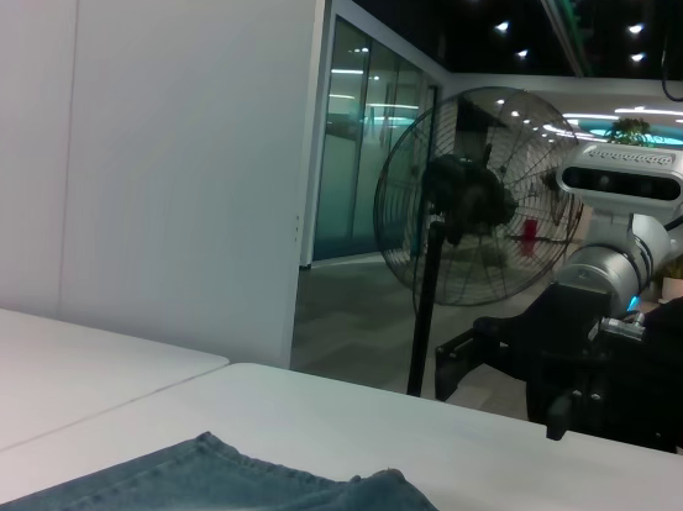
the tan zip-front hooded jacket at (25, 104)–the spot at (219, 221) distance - not in the image
real distance the standing fan at (471, 207) to the spot at (231, 58) - 0.92 meters
